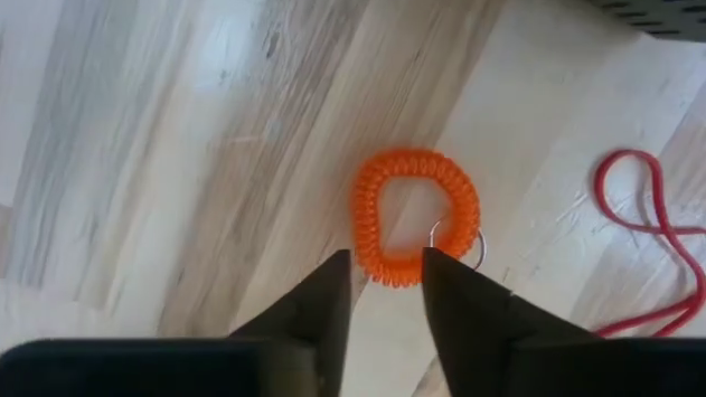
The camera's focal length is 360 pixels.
proximity winner point (133,189) vs point (602,234): point (133,189)
point (539,246) distance from point (26,360) (centimetres): 16.0
point (539,246) camera range (centimetres): 15.1
3D dist point (133,189) to point (137,161) (centimetres): 1.0
point (523,41) range from camera (centimetres): 12.9
farther target (point (137,161), point (26,360)): point (137,161)
depth at point (445,156) (centimetres): 13.7
